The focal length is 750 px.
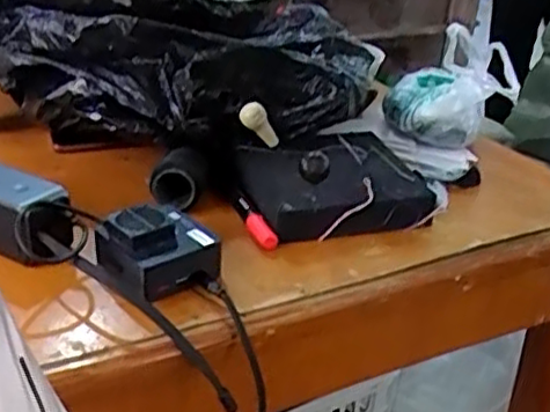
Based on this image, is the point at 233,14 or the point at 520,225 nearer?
the point at 520,225

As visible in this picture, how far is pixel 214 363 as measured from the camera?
0.533 metres

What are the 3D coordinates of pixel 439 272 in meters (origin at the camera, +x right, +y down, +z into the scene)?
(0.135, 0.055, 0.617)

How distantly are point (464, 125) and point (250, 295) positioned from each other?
366mm

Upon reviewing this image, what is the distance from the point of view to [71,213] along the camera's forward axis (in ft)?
1.947

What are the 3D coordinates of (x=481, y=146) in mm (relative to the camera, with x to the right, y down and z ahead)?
(222, -64, 809)

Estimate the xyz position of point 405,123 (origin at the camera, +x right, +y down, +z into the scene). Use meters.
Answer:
(0.145, -0.091, 0.828)

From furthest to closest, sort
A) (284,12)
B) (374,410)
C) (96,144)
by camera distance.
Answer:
(284,12) → (374,410) → (96,144)

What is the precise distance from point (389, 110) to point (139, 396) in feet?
1.528

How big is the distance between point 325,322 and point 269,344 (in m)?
0.047

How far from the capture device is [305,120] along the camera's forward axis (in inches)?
28.50

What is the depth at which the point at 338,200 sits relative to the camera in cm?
65.4

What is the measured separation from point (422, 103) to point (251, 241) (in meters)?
0.295

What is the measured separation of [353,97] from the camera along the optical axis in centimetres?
76.5

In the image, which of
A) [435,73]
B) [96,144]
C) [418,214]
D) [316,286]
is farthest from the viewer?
[435,73]

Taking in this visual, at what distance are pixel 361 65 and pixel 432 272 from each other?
377mm

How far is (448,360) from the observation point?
125.9cm

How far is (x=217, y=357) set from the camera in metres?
0.534

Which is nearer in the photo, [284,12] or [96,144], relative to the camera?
[96,144]

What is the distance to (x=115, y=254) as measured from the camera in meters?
0.567

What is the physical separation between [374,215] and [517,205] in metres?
0.146

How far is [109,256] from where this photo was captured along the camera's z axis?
1.875 feet
